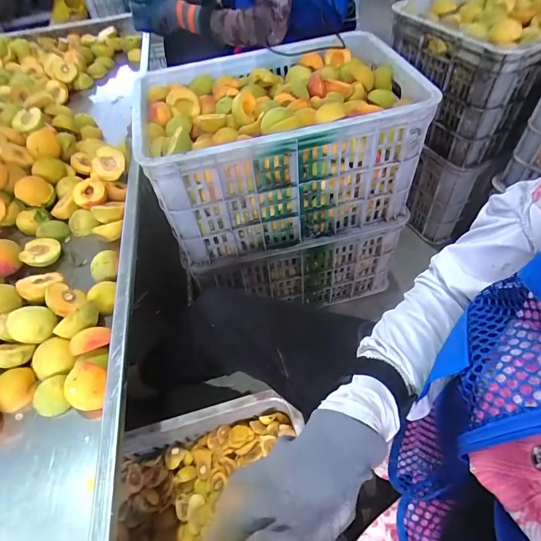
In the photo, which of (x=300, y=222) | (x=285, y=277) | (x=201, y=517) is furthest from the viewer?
(x=285, y=277)

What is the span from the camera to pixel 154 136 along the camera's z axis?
0.65m

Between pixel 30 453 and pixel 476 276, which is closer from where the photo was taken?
pixel 476 276

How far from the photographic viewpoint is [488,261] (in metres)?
0.29

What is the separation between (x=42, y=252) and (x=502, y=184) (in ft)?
3.10

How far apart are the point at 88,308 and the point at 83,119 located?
0.54 metres

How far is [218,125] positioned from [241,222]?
0.587ft

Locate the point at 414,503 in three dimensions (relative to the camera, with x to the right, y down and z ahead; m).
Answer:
(0.131, 0.211, 0.329)

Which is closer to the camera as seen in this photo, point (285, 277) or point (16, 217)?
point (16, 217)

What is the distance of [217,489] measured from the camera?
1.871ft

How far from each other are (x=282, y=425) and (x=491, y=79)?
2.465 ft

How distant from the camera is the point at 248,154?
0.58 m

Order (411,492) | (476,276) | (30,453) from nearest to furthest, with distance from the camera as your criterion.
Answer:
(476,276), (411,492), (30,453)

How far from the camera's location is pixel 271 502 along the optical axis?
218mm

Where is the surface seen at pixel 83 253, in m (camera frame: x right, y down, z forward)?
(-0.328, -0.030, 0.636)

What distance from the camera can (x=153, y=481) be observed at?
0.60m

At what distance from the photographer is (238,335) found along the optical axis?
531mm

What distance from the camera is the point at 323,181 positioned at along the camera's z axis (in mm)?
669

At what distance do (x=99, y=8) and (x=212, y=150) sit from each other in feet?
5.39

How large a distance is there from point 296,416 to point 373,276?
48.1cm

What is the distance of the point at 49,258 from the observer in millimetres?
603

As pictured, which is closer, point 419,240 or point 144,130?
point 144,130

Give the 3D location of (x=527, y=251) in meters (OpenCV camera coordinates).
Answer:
(0.189, -0.014, 0.266)
